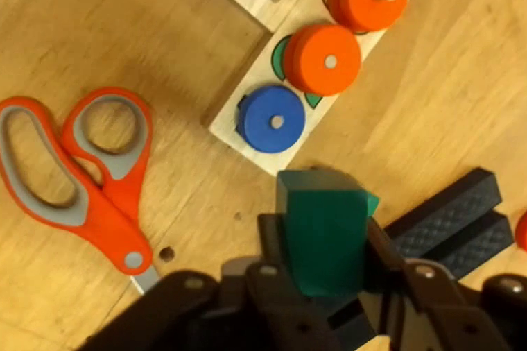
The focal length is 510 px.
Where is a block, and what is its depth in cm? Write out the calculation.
Position in the image: (324, 236)
Edges: (284, 233), (365, 233)
Apparent size = 365 − 284 = 81 px
Actual size ≈ 2.4 cm
Distance = focal length × actual size ÷ apparent size = 510 × 2.4 ÷ 81 = 15.1 cm
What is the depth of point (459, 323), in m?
0.099
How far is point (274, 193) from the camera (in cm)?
31.2
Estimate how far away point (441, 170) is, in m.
0.346
